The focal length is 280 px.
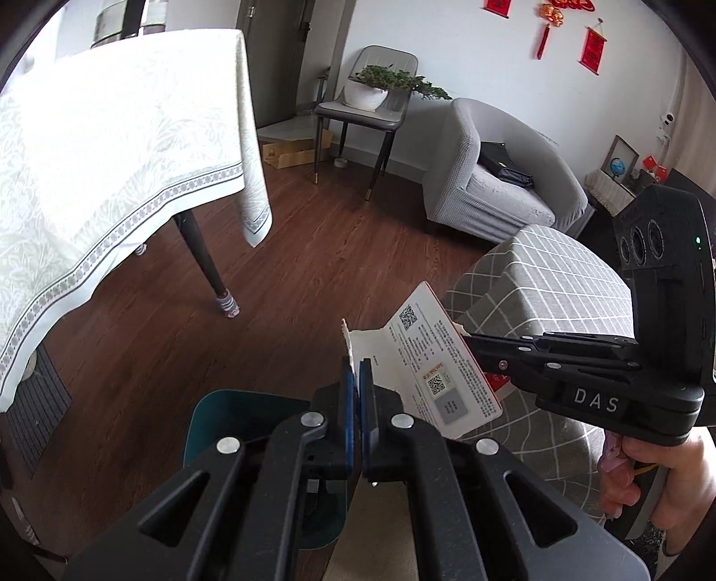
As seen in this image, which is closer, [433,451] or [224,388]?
[433,451]

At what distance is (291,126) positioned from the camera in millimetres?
2097

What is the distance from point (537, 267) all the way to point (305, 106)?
2999 millimetres

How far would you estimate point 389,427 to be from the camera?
0.253 feet

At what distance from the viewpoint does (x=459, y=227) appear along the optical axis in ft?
3.695

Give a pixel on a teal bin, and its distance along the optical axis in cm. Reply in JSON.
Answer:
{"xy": [210, 420], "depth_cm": 36.2}

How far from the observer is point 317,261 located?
0.986 metres

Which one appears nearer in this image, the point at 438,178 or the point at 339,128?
the point at 438,178

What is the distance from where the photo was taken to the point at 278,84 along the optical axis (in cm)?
185.6

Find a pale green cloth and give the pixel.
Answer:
[112, 157]

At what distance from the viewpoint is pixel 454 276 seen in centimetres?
108.5

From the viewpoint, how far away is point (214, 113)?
0.295m

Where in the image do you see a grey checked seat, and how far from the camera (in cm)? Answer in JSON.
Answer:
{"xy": [537, 286], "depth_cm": 26.2}

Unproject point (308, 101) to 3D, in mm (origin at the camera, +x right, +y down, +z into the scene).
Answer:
(-503, -2088, 2383)

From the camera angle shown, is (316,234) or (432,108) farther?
(432,108)

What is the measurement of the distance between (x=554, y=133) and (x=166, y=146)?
1.844 m

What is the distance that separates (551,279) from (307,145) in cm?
166.2

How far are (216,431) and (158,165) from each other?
0.427 metres

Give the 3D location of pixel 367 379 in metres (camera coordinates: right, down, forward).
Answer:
(0.004, 0.033, 0.104)

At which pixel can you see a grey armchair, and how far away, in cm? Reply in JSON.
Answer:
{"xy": [492, 179], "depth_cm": 100.7}

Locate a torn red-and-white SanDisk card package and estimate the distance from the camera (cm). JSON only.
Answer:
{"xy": [430, 367], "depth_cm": 12.6}

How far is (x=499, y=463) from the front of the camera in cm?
5.7
